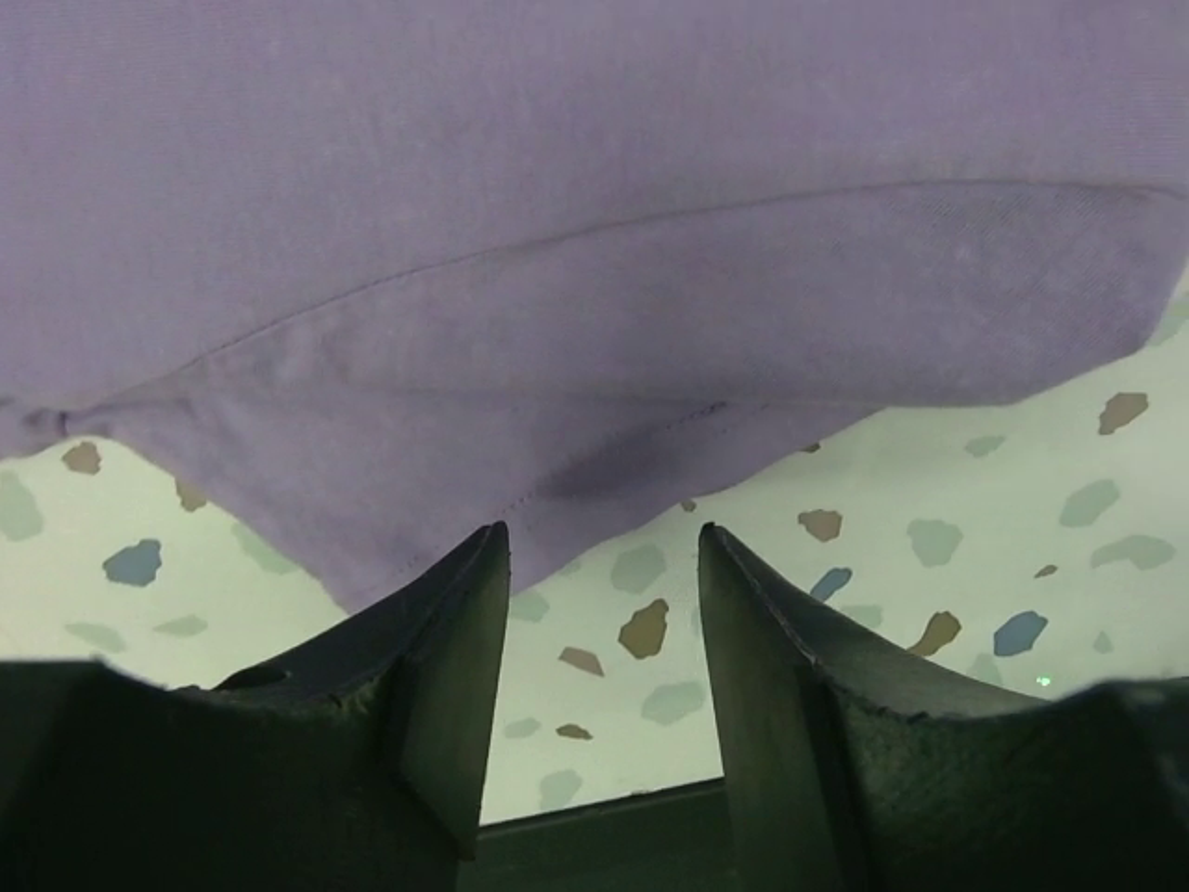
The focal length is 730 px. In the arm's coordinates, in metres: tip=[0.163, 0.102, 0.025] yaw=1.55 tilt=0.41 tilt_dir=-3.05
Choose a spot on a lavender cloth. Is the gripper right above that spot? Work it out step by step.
Lavender cloth: pixel (411, 274)
Where the gripper would land: (607, 494)
Error right in the picture ≈ -0.035 m
Error up in the picture ≈ 0.052 m
Picture right, in the arm's axes = (cos(yaw), sin(yaw)) = (cos(1.55), sin(1.55)) = (0.021, 1.000)
Picture up, in the arm's axes = (-sin(yaw), cos(yaw)) = (-1.000, 0.021)
Move = error right · picture right + error up · picture up = -0.035 · (0.021, 1.000) + 0.052 · (-1.000, 0.021) = (-0.053, -0.034) m
Goal = tip + move = (0.163, 0.102) + (-0.053, -0.034) = (0.110, 0.068) m
Distance to move = √((-0.053)² + (-0.034)²) = 0.063 m
Lined up (within 0.02 m)? 0.063 ≥ 0.02, so no
